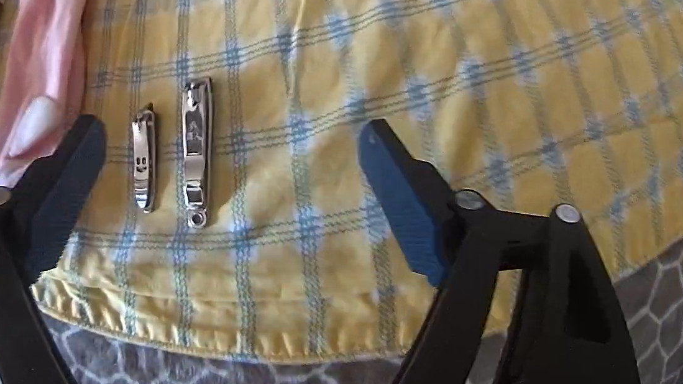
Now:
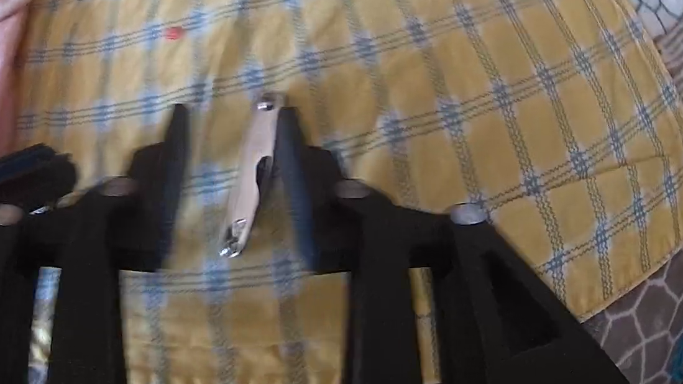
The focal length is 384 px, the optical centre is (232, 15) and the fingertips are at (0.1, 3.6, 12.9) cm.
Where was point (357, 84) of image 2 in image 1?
[437, 31]
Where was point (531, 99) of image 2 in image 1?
[590, 51]
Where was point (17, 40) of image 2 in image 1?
[84, 0]
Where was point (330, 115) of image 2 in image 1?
[415, 60]
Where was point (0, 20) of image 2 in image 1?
out of view
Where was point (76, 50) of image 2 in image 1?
[150, 6]
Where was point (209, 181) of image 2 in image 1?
[299, 129]
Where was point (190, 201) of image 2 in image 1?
[280, 151]
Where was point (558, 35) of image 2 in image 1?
out of view
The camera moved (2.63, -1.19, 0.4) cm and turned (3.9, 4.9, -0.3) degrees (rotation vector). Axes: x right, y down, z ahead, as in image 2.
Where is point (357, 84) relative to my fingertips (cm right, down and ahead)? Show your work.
In image 1: (437, 31)
Lens distortion: too large to triangulate
Estimated depth ~ 16.8 cm
Right of the camera ~ 5.7 cm
Down from the camera ~ 3.2 cm
From the fingertips = (right, down, depth) - fingertips = (5.7, 3.2, 16.8) - (0.1, 3.6, 12.9) = (5.6, -0.4, 3.9) cm
Would closing now pinch that exact spot? no
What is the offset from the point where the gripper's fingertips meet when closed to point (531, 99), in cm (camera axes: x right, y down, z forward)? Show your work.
In image 1: (590, 51)
Lens distortion: too large to triangulate
Estimated depth ~ 13.5 cm
Right of the camera ~ 13.9 cm
Down from the camera ~ 3.9 cm
From the fingertips = (right, down, depth) - fingertips = (13.9, 3.9, 13.5) - (0.1, 3.6, 12.9) = (13.8, 0.3, 0.6) cm
Would closing now pinch that exact spot? no
